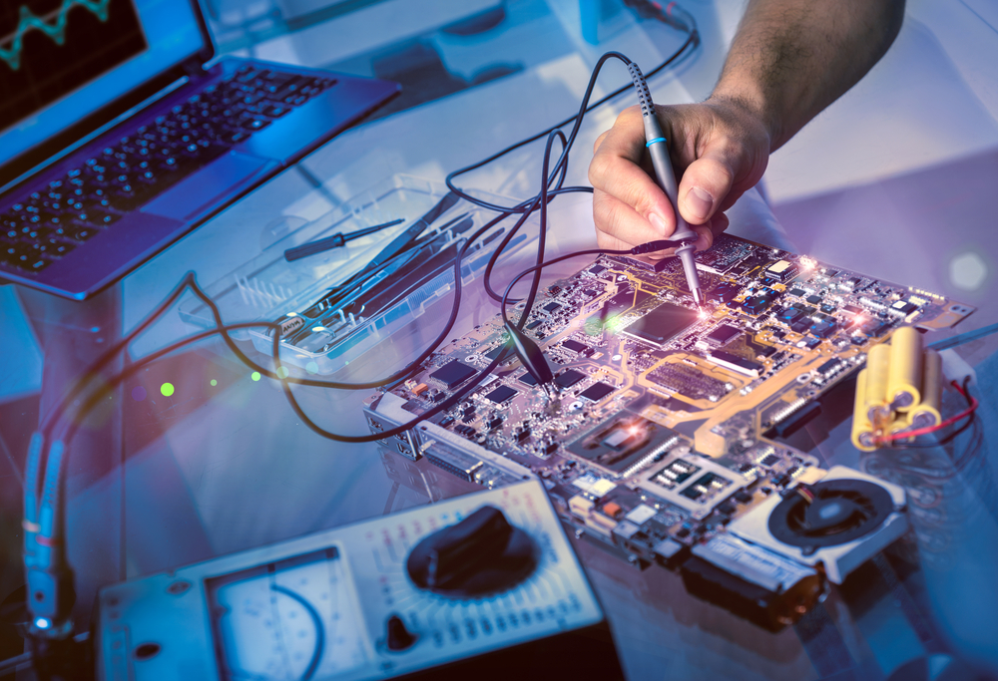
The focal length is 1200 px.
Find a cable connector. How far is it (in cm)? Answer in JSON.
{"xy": [47, 546], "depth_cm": 53.5}
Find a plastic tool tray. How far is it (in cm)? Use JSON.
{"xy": [344, 262], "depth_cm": 76.5}
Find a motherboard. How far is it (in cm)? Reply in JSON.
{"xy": [680, 415], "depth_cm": 60.6}
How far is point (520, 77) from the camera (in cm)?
97.7
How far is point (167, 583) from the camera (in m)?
0.534
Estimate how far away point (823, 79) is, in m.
0.874
